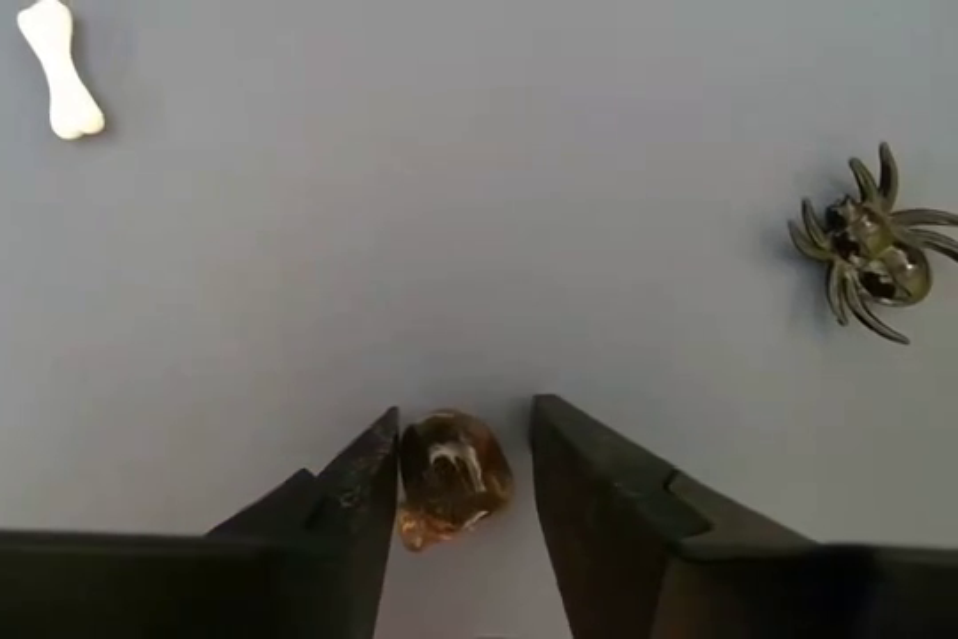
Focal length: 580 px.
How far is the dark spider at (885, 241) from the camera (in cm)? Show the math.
True size ≈ 2.2 cm
Opposite edges: (827, 298), (920, 208)
Size in pixels = √((920 − 827)² + (298 − 208)²) = 129 px
Distance = focal length × true size ÷ size in pixels = 580 × 2.2 ÷ 129 = 9.9 cm
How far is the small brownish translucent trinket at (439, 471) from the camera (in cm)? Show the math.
True size ≈ 2.0 cm
Opposite edges: (416, 423), (468, 528)
Size in pixels = √((468 − 416)² + (528 − 423)²) = 117 px
Distance = focal length × true size ÷ size in pixels = 580 × 2.0 ÷ 117 = 9.9 cm
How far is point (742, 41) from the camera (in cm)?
10.6
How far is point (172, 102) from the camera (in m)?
0.110
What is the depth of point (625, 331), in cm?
11.0
